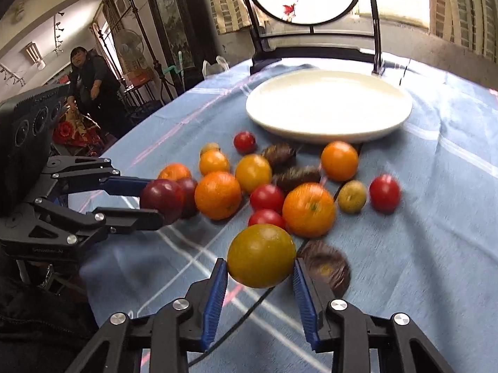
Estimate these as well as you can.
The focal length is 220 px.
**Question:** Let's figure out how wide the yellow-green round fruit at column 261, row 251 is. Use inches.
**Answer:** ~1.4 in

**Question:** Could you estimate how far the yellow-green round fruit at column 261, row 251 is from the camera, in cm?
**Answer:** ~10.8 cm

